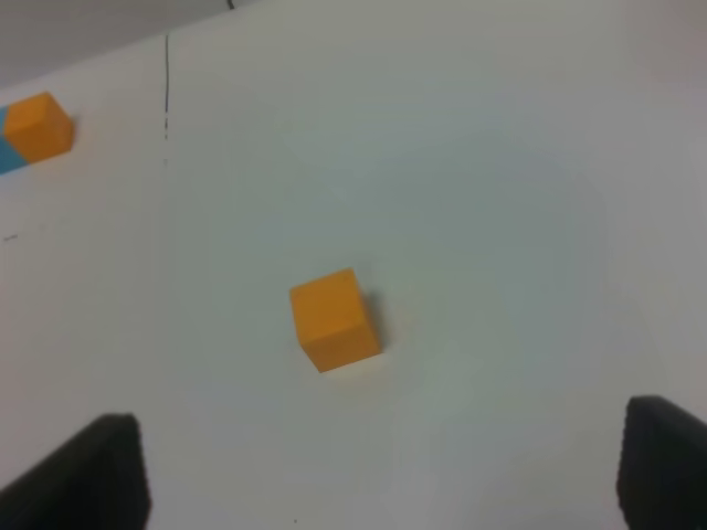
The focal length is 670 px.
What's the z-distance of pixel <284, 163> from the camera?
(1) 162 cm
(2) 54 cm
(3) 93 cm
Answer: 2
depth from camera for pixel <520, 443>
(1) 22 cm
(2) 36 cm
(3) 94 cm
(4) 58 cm
Answer: 2
Measure how far pixel <284, 163> and pixel <518, 392> are from each other.
(1) 27 cm
(2) 7 cm
(3) 14 cm
(4) 4 cm
Answer: 1
Between pixel <73, 515> and pixel <59, 428>, which is nearer the lens?
(1) pixel <59, 428>
(2) pixel <73, 515>
Answer: 2
Give the depth of pixel <466, 409> relative to the camera.
(1) 38 cm
(2) 58 cm
(3) 140 cm
(4) 91 cm
Answer: 1
How far does the camera sit from pixel <518, 392>?
(1) 153 cm
(2) 60 cm
(3) 38 cm
(4) 96 cm
Answer: 3
